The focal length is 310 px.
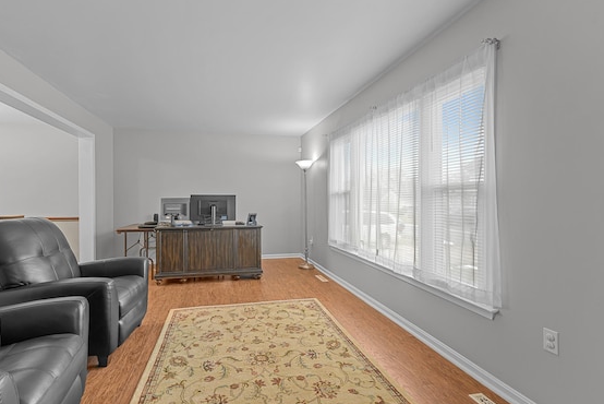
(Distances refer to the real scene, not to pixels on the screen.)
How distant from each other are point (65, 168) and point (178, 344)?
15.2ft

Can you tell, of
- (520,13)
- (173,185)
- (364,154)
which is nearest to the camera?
(520,13)

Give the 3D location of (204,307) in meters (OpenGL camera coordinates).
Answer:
(-1.13, -1.21, -3.49)

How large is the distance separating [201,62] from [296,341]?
2724mm

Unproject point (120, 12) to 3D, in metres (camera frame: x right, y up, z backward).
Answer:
(-1.29, 1.34, -2.11)

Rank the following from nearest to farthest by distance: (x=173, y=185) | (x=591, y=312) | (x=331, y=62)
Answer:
(x=591, y=312), (x=331, y=62), (x=173, y=185)

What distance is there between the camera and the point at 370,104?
11.8 feet

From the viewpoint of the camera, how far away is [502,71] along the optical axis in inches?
78.3

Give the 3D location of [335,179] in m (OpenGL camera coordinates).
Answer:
(0.48, 0.33, -4.65)

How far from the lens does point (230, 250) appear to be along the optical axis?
4715mm

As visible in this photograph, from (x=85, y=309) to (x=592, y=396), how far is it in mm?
2681

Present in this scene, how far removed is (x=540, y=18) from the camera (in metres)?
1.76

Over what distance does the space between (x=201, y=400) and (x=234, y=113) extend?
3.84 m

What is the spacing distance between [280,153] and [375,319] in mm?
4055

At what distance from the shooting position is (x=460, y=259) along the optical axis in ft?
7.42

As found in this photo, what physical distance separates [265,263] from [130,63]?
3965 mm

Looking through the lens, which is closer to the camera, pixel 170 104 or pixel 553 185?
pixel 553 185

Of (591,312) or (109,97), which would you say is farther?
(109,97)

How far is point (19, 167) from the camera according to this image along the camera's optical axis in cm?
519

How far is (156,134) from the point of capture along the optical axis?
5.74m

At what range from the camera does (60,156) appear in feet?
17.5

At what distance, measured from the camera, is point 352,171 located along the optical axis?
13.1ft

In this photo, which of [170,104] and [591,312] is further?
[170,104]
